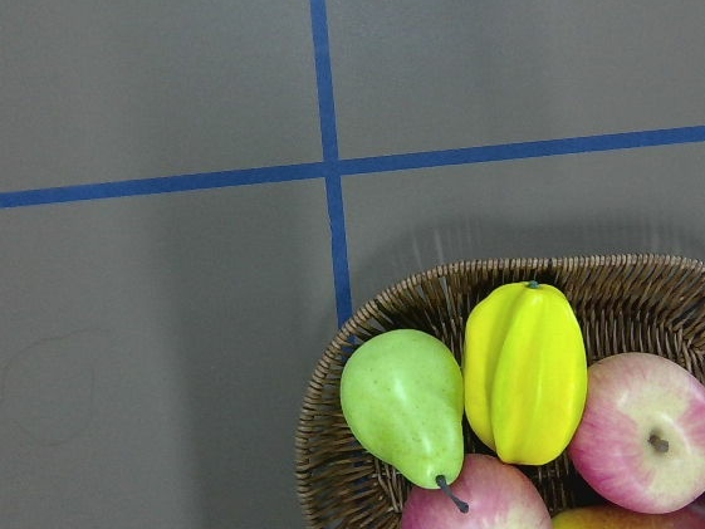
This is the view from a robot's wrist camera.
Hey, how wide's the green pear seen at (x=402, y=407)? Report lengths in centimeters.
6.8 cm
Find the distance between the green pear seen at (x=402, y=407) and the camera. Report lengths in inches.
11.8 in
